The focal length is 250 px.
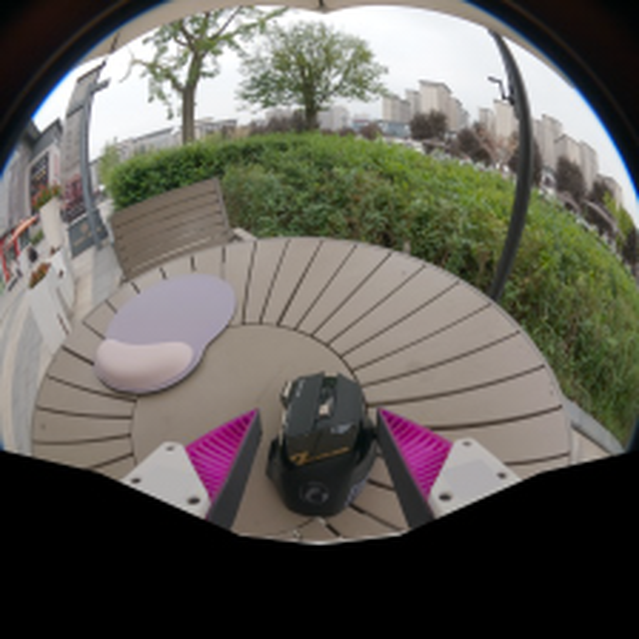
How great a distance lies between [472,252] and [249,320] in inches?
53.22

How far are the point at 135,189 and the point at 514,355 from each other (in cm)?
359.1

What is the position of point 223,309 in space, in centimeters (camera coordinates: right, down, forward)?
(-13.5, -1.3, 33.3)

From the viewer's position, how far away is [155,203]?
0.737m

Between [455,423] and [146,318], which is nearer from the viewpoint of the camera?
[455,423]

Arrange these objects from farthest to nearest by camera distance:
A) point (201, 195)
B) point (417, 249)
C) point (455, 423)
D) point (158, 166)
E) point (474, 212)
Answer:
point (158, 166), point (417, 249), point (474, 212), point (201, 195), point (455, 423)

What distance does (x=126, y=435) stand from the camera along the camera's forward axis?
7.11 inches

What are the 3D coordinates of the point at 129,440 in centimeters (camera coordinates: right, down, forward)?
(-20.0, 12.8, 17.7)

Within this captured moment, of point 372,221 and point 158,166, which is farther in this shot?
point 158,166

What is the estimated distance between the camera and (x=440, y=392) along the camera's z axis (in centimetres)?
23.3

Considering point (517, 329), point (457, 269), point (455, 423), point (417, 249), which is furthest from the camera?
point (417, 249)

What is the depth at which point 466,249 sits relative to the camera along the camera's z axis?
1.218 meters

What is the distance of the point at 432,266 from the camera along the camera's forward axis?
0.438 metres

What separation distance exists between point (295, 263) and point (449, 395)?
0.327 m

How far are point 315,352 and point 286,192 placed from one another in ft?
7.317

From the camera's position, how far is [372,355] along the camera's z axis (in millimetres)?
276

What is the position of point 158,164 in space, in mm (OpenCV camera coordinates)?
(-2030, -1943, 2147)

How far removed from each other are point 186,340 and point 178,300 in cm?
10.3

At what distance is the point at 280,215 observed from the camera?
2211mm

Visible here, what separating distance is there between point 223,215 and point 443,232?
3.970ft

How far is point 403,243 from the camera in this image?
1579 mm

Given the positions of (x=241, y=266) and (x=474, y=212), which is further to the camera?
(x=474, y=212)

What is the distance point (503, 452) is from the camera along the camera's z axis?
167 millimetres
